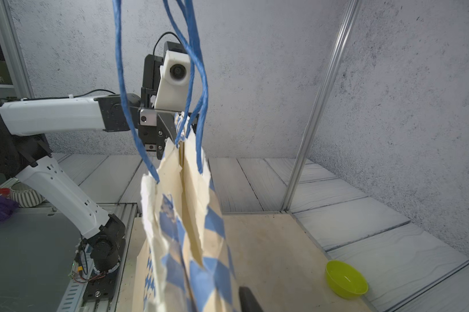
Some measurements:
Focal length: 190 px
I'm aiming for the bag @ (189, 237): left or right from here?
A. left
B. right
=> A. left
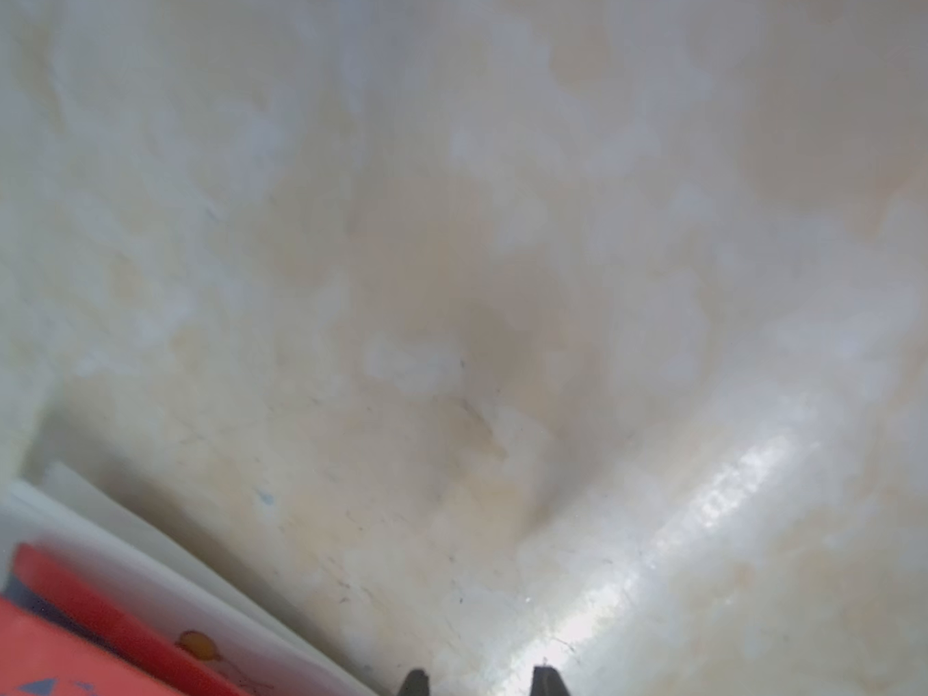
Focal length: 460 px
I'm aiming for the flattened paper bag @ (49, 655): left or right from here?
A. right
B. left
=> B. left
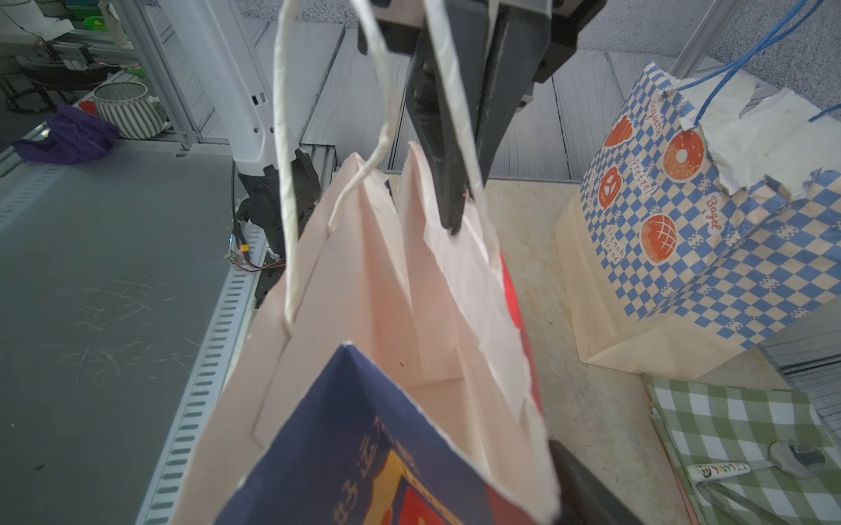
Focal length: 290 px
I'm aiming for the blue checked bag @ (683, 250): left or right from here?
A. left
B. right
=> B. right
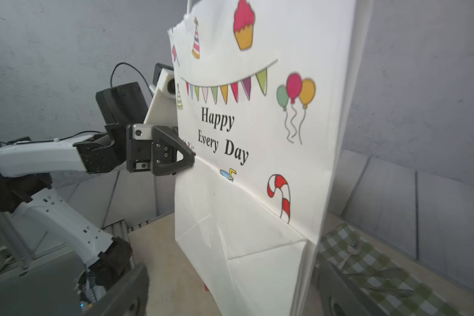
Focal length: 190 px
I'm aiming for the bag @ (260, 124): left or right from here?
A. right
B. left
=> A. right
